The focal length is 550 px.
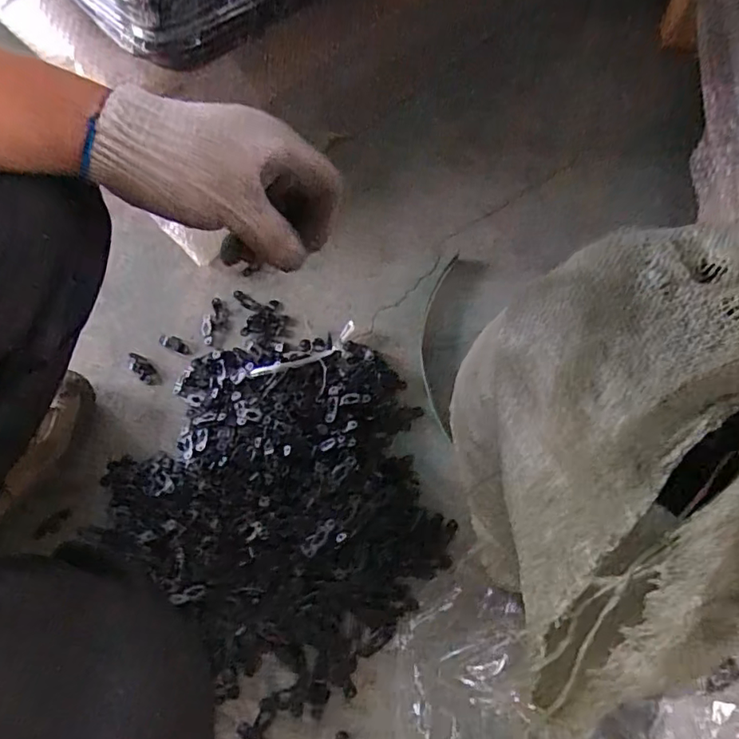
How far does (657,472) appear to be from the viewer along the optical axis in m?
0.324

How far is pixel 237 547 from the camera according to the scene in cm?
59.4

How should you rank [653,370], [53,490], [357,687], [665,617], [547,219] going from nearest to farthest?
[665,617]
[653,370]
[357,687]
[53,490]
[547,219]

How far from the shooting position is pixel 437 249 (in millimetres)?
757

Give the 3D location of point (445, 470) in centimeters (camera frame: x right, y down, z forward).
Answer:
(8.7, 11.6, 63.6)

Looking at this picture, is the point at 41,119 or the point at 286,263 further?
the point at 286,263

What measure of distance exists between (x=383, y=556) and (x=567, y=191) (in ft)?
1.790

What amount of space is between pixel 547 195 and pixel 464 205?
0.114 meters

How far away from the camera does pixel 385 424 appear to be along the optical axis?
643 millimetres

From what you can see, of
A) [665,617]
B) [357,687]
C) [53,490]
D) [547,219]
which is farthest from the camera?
[547,219]

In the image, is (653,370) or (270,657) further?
(270,657)

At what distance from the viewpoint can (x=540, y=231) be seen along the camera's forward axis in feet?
2.415

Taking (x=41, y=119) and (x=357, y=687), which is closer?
(x=41, y=119)

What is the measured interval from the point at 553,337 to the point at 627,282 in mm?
66

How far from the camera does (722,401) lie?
319mm

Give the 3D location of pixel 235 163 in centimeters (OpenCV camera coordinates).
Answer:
(-7.6, -11.7, 31.5)

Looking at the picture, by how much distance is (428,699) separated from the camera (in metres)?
0.527

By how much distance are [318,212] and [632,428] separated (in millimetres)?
240

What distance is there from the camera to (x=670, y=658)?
29.8 cm

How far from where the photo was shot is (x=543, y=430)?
0.352 meters

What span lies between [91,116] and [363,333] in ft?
1.439

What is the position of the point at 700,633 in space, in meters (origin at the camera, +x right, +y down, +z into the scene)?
(0.176, 0.140, 0.295)

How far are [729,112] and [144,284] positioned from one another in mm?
768
